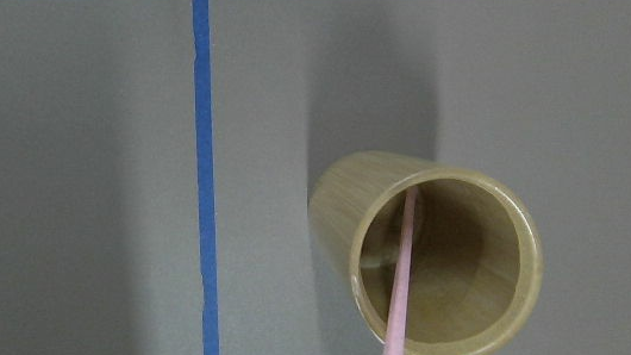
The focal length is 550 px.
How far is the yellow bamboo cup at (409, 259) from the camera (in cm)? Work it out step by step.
True size ≈ 7.7 cm
Endpoints: (352, 293), (514, 198)
Size in the image = √((514 - 352)² + (293 - 198)²) = 188 px
Distance = focal length × true size / size in the image = 550 × 7.7 / 188 = 22.5 cm
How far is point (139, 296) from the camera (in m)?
0.344
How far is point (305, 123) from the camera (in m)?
0.345
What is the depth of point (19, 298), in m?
0.339
